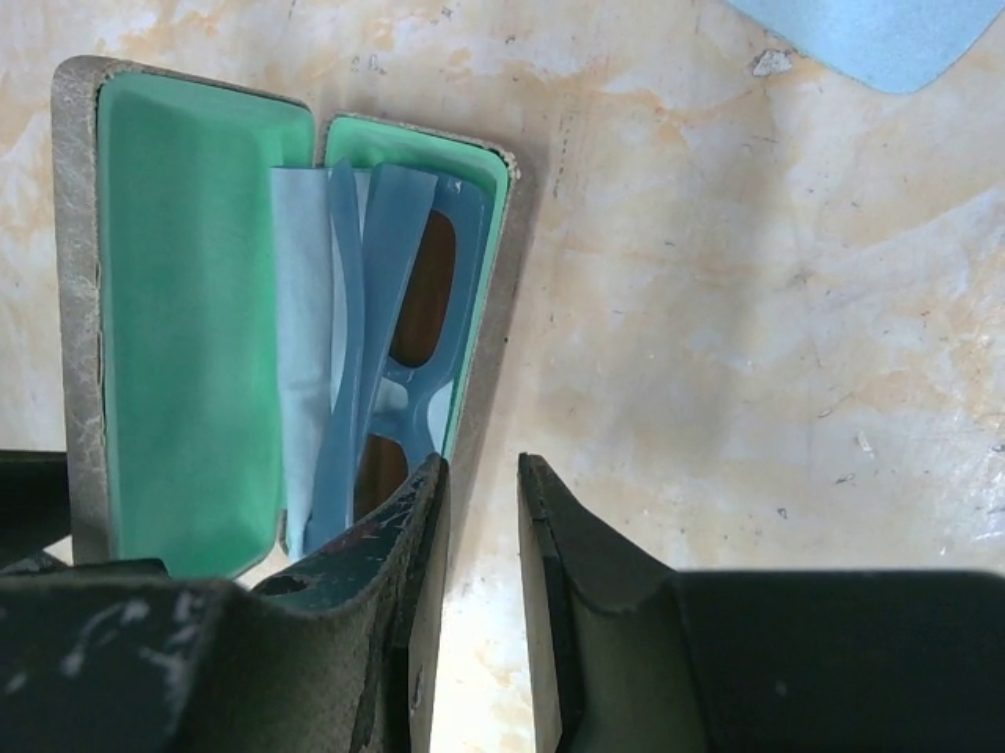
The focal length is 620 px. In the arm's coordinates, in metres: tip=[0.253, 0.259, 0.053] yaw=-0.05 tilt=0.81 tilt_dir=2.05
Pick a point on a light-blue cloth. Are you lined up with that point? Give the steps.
Light-blue cloth: at (895, 46)
Where the gripper would land, going straight down: (555, 423)
Gap right in the picture ≈ 0.077 m
Gap up in the picture ≈ 0.094 m
Picture right, in the arm's axes = (cos(yaw), sin(yaw)) = (cos(-0.05), sin(-0.05)) = (0.999, -0.050)
Picture up, in the arm's axes = (-sin(yaw), cos(yaw)) = (0.050, 0.999)
Move = gap right × picture right + gap up × picture up = 0.077 × (0.999, -0.050) + 0.094 × (0.050, 0.999) = (0.082, 0.090) m
New position = tip + move = (0.253, 0.259) + (0.082, 0.090) = (0.335, 0.349) m
Distance to move = √(0.082² + 0.090²) = 0.122 m
Lined up (within 0.02 m)? 0.122 ≥ 0.02, so no
